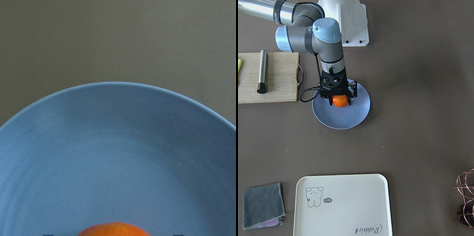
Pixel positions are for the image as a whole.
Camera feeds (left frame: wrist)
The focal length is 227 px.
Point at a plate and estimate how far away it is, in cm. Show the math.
Position in the image: (97, 157)
Endpoints: (95, 83), (95, 225)
Span in the image = 225 - 83 = 142 px
Physical span: about 10.2 cm
Depth = focal length * physical span / span in the image = 227 * 10.2 / 142 = 16.3 cm
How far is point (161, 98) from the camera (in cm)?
15.6
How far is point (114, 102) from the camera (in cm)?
16.4
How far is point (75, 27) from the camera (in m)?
0.213
